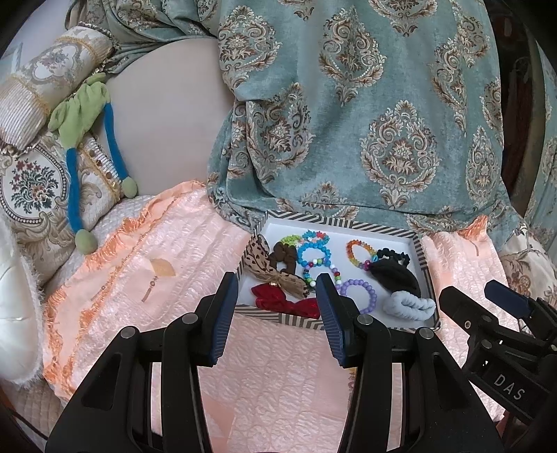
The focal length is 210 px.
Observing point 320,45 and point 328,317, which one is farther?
point 320,45

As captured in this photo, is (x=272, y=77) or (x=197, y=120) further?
(x=197, y=120)

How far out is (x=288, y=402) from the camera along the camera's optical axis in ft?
0.645

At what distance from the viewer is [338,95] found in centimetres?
38.4

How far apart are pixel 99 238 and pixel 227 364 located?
0.506 m

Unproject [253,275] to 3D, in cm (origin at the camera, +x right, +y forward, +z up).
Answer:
(-3.6, 34.5, -7.7)

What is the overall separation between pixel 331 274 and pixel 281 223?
0.517 feet

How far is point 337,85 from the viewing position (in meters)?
0.366

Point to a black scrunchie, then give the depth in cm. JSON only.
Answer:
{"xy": [392, 275], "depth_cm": 31.1}

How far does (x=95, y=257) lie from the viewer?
36.0cm

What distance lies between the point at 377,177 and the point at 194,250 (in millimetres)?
433

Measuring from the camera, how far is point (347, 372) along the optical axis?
8.90 inches

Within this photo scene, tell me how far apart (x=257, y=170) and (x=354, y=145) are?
23.0 cm

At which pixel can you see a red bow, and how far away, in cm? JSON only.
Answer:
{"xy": [285, 301], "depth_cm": 30.3}

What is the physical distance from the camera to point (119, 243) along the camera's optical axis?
40.2 cm

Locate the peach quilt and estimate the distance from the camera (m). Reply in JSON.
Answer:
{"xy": [146, 279], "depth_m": 0.349}

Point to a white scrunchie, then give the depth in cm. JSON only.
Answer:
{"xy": [409, 305], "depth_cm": 26.1}

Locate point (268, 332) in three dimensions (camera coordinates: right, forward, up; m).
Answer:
(-0.010, 0.279, -0.148)

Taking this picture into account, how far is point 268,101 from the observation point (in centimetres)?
41.0

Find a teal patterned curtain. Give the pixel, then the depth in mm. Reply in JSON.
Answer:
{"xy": [366, 105], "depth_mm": 410}

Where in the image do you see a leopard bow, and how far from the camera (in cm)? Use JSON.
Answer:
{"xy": [275, 272], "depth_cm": 34.2}

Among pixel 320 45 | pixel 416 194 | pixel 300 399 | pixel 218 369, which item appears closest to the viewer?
pixel 300 399

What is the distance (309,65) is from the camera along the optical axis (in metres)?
0.383
